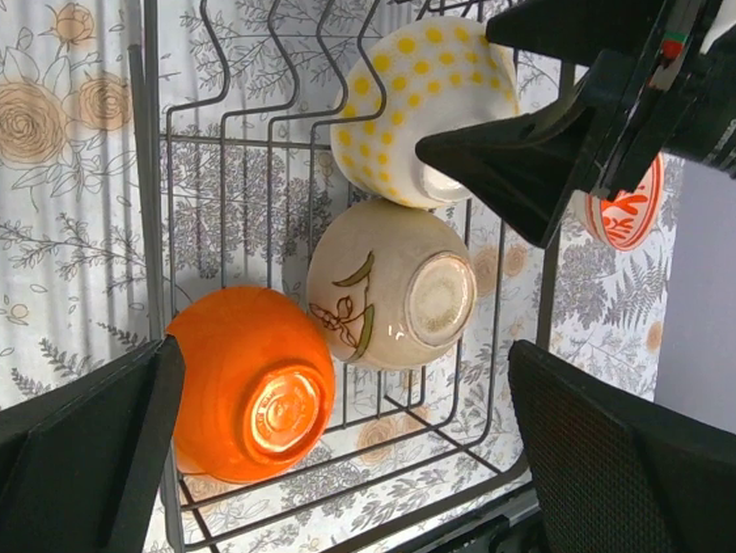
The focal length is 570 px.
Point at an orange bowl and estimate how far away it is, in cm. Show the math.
Position in the image: (259, 374)
Endpoints: (248, 288), (257, 480)
Span in pixels = sqrt((257 - 248)**2 + (480 - 288)**2) = 192 px
True span ~ 10.3 cm
Distance = focal length * true span / span in pixels = 570 * 10.3 / 192 = 30.6 cm
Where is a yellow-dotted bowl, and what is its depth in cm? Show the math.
Position in the image: (445, 72)
Endpoints: (374, 193), (475, 22)
Span in pixels = sqrt((475 - 374)**2 + (193 - 22)**2) = 199 px
True span ~ 11.0 cm
Distance = focal length * true span / span in pixels = 570 * 11.0 / 199 = 31.5 cm
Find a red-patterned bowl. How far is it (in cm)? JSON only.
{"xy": [618, 219], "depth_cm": 55.7}
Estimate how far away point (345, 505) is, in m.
0.442
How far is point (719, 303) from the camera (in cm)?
75.6
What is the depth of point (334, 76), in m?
0.375
